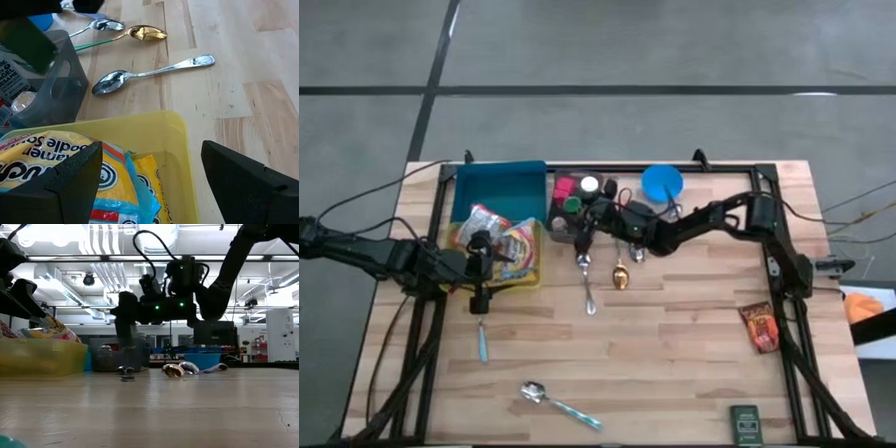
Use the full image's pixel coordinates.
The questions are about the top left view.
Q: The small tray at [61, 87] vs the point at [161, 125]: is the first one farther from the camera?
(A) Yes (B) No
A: A
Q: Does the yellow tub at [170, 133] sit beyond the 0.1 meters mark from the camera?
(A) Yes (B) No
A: A
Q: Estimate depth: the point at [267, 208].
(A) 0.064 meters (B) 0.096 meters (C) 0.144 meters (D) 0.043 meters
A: A
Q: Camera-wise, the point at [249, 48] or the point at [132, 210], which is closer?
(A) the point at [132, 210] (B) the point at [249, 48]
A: A
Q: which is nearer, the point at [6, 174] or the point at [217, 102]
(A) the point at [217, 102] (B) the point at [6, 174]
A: B
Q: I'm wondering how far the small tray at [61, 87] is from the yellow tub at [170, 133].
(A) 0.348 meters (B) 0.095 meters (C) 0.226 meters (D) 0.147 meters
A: D
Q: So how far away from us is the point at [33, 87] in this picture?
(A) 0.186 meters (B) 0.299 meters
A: B
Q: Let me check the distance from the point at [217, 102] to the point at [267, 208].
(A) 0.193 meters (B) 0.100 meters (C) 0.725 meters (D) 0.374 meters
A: A
